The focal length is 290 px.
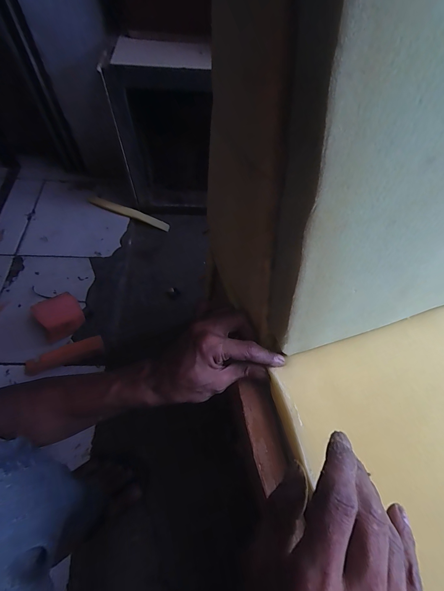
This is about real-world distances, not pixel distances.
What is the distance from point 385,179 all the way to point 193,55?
22.04 inches

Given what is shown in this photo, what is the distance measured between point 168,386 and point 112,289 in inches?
20.76

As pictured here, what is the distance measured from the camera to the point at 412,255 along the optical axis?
268 millimetres

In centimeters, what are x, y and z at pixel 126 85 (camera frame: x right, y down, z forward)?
(-19.3, -42.6, 59.7)

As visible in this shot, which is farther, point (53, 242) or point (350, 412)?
point (53, 242)

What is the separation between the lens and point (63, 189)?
2.968ft

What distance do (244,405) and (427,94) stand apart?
0.299 m

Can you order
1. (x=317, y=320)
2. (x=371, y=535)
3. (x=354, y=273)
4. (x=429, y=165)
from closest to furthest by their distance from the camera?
(x=371, y=535) → (x=429, y=165) → (x=354, y=273) → (x=317, y=320)

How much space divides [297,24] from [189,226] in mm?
749

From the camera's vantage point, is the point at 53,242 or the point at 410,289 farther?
the point at 53,242

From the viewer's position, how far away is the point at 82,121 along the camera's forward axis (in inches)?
32.54

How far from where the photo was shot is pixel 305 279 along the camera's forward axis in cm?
24.8

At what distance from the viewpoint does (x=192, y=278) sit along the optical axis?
2.590ft

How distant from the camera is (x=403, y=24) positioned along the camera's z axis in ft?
0.473

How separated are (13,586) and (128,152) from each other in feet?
2.763

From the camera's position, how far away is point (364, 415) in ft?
0.975

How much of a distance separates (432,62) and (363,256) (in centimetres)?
13.0

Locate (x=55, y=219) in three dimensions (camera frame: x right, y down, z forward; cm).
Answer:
(-47.9, -22.0, 84.6)

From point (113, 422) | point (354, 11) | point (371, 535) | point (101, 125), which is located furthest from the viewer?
point (101, 125)

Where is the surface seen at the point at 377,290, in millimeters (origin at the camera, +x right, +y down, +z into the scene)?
(152, -5, 288)

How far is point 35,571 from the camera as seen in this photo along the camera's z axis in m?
0.209

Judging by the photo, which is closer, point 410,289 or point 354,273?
point 354,273

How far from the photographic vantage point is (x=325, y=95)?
0.517ft
